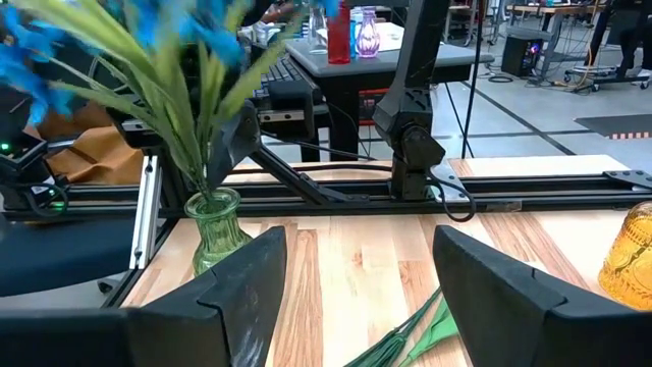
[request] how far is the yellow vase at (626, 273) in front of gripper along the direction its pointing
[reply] roughly 191 millimeters
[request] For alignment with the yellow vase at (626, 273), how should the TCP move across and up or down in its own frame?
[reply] right 297 millimeters / down 150 millimeters
